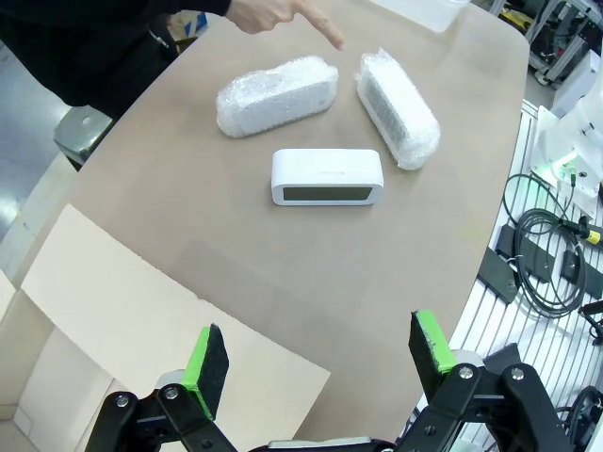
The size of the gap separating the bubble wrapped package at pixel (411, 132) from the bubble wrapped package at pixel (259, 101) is 0.03 meters.
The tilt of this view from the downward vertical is 18 degrees.
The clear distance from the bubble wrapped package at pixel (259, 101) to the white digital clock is 0.07 meters.
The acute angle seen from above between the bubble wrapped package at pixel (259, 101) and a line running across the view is 24 degrees.
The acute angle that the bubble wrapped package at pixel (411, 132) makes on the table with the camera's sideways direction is 71 degrees.
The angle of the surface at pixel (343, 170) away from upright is 90 degrees.
